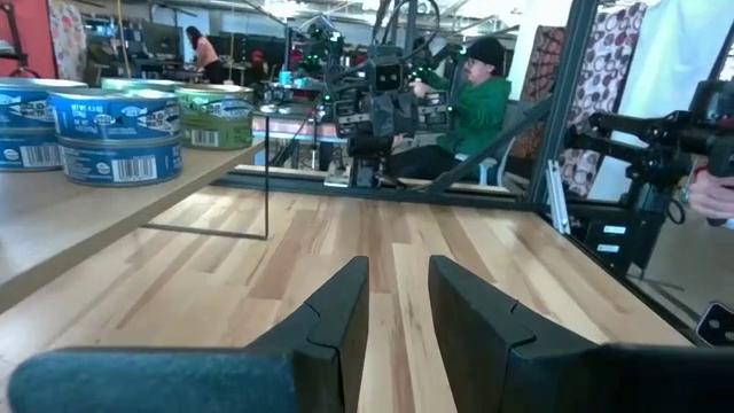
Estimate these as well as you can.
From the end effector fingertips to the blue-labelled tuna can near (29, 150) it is 13.2 in.
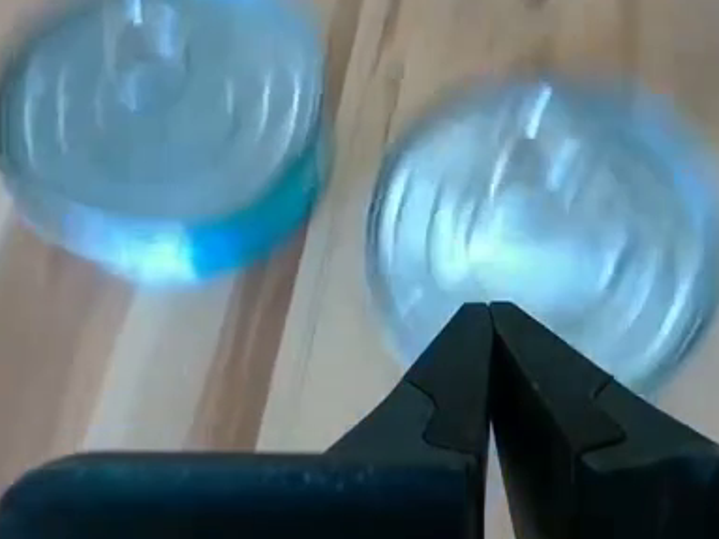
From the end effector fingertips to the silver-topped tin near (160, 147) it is 3.9 in.
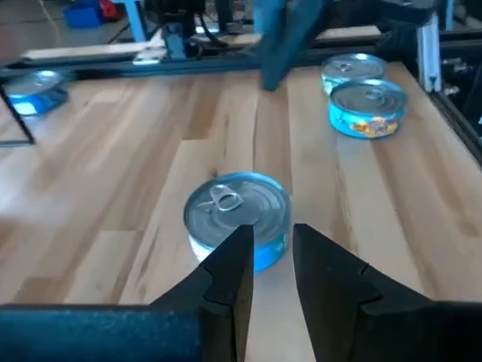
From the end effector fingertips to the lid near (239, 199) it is 5.0 in.
